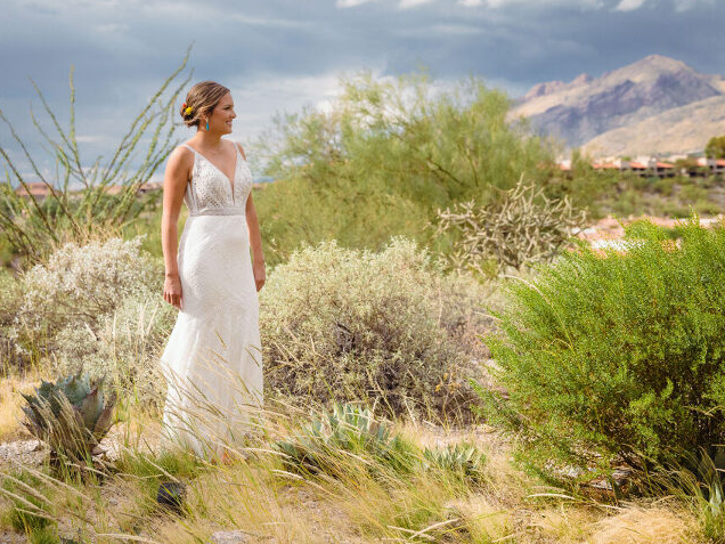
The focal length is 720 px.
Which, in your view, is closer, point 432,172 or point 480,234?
point 480,234

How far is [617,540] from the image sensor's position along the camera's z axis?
2.59 meters

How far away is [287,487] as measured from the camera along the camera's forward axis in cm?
334

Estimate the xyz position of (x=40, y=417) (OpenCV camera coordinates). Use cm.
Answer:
(-163, 74, 364)

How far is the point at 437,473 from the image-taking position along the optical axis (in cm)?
315

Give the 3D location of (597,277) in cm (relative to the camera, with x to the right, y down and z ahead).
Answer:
(97, 2, 297)

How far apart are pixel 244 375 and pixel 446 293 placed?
252 centimetres

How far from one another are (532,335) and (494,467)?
67cm

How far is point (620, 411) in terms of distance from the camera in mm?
2820

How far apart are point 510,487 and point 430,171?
10.1m

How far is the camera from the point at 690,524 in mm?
2635

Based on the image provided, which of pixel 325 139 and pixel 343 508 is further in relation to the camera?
pixel 325 139

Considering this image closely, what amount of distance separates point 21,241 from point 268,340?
4.96 m

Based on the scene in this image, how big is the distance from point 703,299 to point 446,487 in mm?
1281

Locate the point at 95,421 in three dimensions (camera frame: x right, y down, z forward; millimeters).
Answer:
(-1343, 750, 3630)

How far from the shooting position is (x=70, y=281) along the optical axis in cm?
664

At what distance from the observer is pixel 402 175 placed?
12885mm

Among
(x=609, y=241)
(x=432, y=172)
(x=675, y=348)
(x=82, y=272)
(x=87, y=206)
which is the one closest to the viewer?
(x=675, y=348)

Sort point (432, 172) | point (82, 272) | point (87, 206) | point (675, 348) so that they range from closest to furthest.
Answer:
point (675, 348) < point (82, 272) < point (87, 206) < point (432, 172)

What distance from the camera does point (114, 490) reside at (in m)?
3.49

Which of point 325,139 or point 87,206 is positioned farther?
point 325,139

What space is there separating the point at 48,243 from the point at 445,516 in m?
7.48

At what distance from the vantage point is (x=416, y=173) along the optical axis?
12979mm
